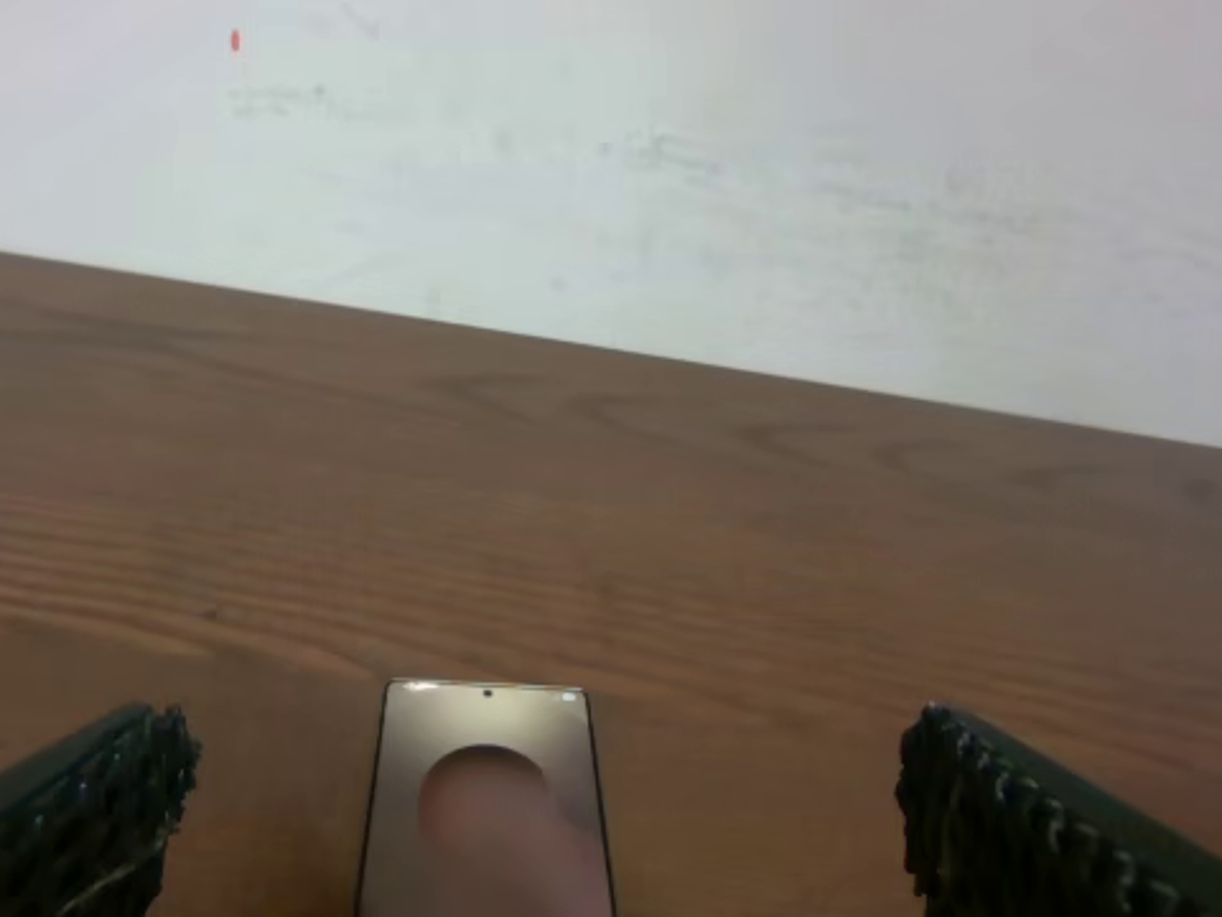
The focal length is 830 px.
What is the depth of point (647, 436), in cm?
51.6
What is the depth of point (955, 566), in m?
0.451
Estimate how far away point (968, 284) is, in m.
0.599
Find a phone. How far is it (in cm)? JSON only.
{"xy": [487, 844], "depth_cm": 26.3}
